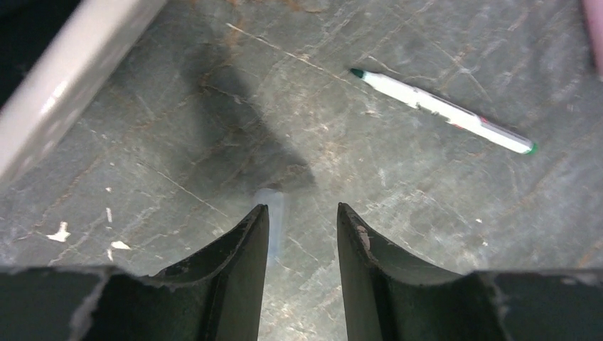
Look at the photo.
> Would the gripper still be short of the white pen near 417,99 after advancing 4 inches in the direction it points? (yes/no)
No.
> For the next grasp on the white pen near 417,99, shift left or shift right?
Right.
